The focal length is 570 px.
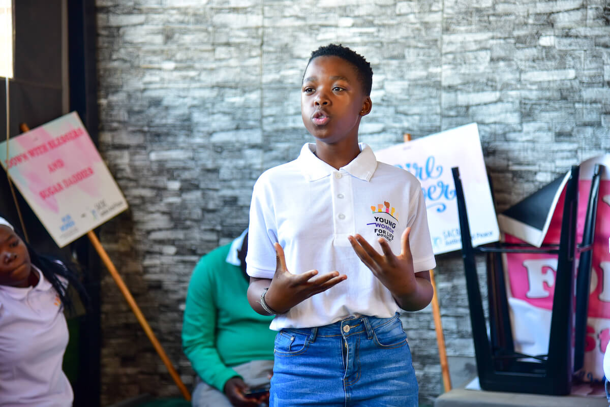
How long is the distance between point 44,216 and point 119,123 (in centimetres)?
62

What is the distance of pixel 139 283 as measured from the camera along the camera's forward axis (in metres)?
2.87

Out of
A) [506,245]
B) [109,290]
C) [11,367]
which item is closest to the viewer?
[11,367]

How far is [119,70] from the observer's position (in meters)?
2.85

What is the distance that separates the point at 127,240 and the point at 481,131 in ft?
5.87

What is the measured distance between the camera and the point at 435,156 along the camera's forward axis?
2533 mm

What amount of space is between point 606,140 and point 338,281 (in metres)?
1.94

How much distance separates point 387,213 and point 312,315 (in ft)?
0.81

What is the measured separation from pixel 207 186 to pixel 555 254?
63.5 inches

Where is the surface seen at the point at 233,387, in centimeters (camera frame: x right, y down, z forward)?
(-27, 70, 217)

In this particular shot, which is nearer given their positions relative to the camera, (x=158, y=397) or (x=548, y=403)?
(x=548, y=403)

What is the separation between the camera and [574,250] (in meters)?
2.17

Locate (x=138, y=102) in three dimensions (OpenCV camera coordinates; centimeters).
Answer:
(-83, -50, 285)

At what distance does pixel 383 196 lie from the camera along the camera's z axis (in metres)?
1.14

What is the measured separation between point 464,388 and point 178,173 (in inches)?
64.8

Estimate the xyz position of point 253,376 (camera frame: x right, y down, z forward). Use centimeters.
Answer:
(-20, 68, 223)

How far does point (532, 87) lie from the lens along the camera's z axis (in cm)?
250

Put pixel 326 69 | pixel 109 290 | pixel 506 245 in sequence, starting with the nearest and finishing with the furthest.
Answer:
pixel 326 69, pixel 506 245, pixel 109 290

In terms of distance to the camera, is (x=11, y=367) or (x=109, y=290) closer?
(x=11, y=367)

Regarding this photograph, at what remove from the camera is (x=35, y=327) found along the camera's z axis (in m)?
1.91

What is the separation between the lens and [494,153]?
8.38 feet

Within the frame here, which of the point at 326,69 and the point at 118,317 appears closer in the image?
the point at 326,69

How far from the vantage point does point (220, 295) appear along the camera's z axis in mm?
2363
